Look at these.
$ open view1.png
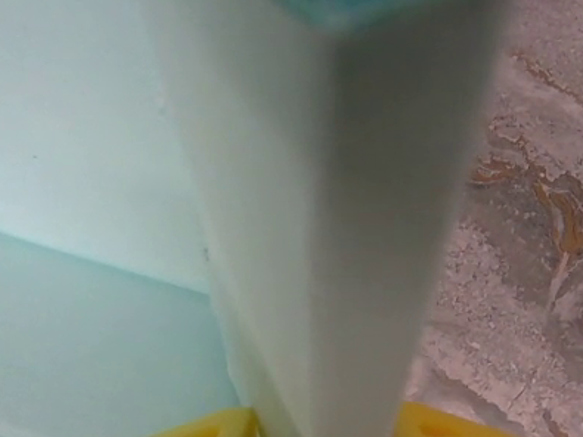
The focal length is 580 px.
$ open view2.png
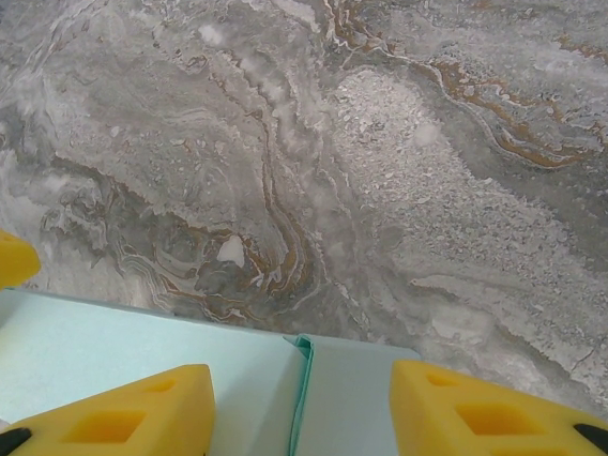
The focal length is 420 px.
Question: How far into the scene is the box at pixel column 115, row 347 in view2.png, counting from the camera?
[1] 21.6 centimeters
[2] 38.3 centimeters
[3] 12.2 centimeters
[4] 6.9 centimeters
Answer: 3

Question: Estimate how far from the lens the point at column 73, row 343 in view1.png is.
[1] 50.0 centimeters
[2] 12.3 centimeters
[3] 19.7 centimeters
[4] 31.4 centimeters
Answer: 3

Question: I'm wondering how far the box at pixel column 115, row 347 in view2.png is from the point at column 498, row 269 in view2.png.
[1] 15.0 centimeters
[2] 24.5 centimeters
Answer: 1

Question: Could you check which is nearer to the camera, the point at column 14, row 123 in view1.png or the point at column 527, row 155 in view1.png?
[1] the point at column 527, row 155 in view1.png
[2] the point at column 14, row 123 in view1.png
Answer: 2

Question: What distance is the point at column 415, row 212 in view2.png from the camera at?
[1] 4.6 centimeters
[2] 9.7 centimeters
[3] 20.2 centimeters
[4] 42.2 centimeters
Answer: 3

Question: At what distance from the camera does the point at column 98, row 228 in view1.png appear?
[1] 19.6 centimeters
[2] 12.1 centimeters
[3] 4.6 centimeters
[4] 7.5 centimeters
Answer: 1

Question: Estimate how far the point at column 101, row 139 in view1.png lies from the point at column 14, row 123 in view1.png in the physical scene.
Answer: 2.8 centimeters.

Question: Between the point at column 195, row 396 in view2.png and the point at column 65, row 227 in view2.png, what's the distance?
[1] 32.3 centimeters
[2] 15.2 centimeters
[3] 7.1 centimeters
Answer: 1

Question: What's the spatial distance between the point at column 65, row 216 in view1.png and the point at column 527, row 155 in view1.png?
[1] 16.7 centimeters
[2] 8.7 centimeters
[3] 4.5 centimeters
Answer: 1

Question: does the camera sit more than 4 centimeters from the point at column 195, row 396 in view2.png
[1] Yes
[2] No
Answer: 1

